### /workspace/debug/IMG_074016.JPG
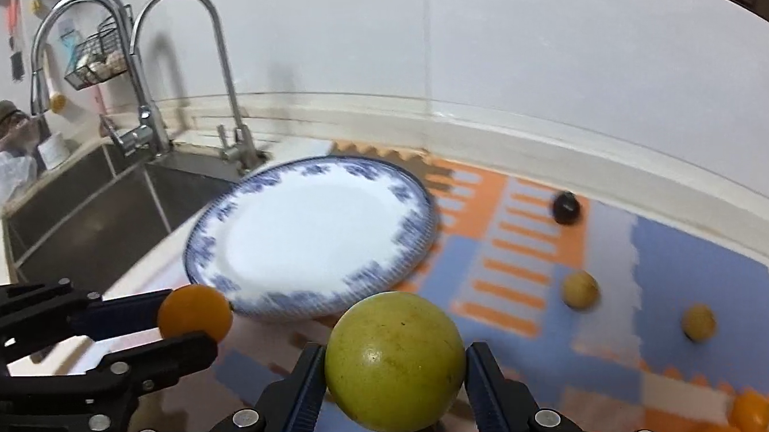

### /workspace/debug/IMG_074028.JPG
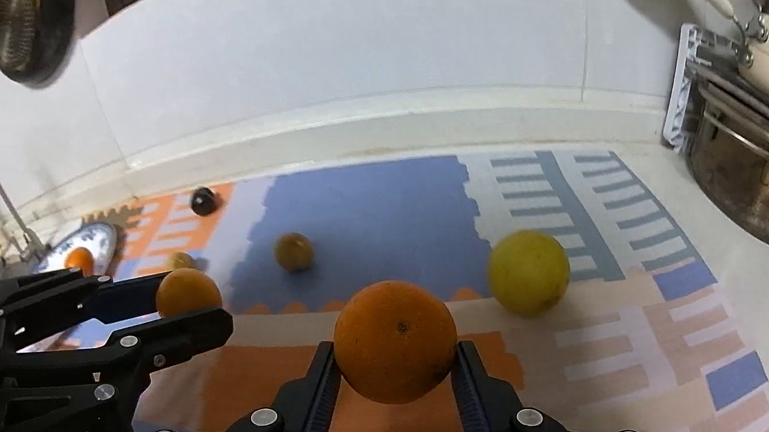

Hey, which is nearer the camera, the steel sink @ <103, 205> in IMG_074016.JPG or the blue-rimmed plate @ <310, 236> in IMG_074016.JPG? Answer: blue-rimmed plate
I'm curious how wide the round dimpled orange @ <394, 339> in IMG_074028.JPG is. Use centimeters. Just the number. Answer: 3.8
